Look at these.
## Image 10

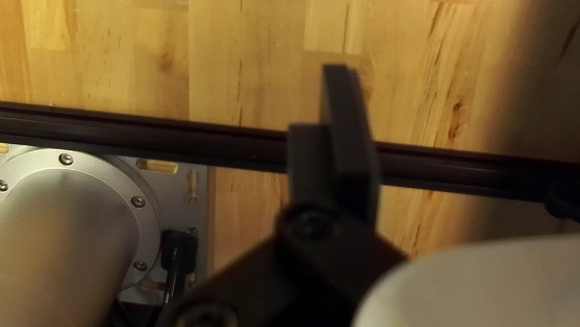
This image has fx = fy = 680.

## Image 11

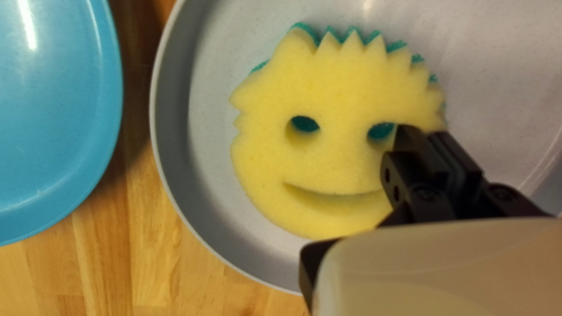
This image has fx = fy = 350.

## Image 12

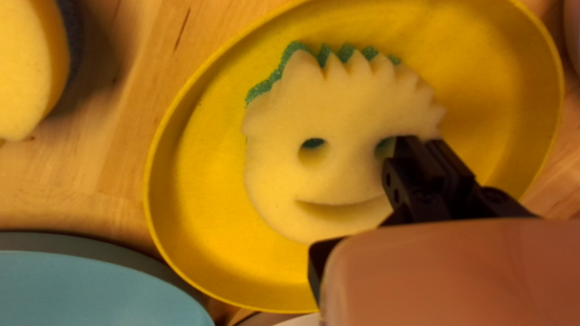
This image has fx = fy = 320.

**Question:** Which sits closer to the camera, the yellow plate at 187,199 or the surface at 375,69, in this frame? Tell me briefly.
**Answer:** Looks like the surface at 375,69.

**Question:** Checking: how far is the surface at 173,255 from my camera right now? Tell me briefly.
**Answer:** It's about 19.7 centimeters away.

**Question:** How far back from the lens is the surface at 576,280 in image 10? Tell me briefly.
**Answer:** Maybe 7.6 centimeters.

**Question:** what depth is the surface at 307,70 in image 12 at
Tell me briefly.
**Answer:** Looks like 13.1 centimeters.

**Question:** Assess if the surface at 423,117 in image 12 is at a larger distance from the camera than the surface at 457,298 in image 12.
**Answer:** Yes

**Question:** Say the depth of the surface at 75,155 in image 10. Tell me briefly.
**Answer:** Maybe 45.5 centimeters.

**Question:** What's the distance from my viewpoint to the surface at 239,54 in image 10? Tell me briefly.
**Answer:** It's about 41.8 centimeters away.

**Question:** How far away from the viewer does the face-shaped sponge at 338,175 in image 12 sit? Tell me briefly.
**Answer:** It's roughly 15.5 centimeters from the lens.

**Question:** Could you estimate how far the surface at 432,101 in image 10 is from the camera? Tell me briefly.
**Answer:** Close to 42.4 centimeters.

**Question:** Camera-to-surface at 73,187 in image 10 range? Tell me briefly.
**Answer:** About 43.6 centimeters.

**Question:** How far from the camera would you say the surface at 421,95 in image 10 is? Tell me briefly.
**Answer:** 42.2 centimeters, roughly.

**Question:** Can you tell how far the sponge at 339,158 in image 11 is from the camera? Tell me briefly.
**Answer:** Close to 15.5 centimeters.

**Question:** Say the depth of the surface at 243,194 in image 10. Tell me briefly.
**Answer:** Around 47.0 centimeters.

